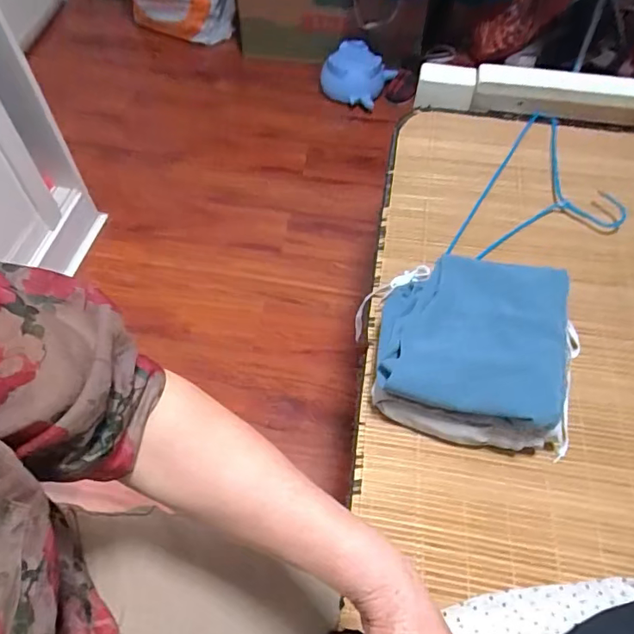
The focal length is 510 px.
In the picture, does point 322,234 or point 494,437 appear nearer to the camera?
point 494,437

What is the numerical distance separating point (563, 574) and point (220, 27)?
189.4cm

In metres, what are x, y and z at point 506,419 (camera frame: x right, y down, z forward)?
(0.207, 0.111, 0.554)

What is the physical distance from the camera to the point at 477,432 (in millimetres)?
570

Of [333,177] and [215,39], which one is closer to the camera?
[333,177]

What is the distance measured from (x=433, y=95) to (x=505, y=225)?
0.289m

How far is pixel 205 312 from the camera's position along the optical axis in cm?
115.5

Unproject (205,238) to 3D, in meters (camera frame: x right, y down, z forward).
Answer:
(-0.290, -0.205, 1.323)

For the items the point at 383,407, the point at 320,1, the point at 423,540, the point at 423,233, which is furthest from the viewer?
the point at 320,1

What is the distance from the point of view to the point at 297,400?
104.7cm

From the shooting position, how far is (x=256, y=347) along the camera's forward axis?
112.0 centimetres

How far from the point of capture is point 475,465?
0.582 metres

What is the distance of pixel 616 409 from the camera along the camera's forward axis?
2.073 ft

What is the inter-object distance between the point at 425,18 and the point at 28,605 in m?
1.655

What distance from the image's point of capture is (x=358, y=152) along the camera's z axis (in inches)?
61.44

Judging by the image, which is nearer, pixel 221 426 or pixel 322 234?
pixel 221 426

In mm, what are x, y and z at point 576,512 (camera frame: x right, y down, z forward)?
(287, 216, 562)

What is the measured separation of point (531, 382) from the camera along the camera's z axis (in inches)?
20.93

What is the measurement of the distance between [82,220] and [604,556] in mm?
1291

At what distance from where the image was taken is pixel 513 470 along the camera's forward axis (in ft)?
1.915

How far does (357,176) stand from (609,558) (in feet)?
3.753

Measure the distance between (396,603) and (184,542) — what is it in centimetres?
22.7

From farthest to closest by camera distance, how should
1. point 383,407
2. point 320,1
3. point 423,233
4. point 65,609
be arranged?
point 320,1 → point 423,233 → point 383,407 → point 65,609
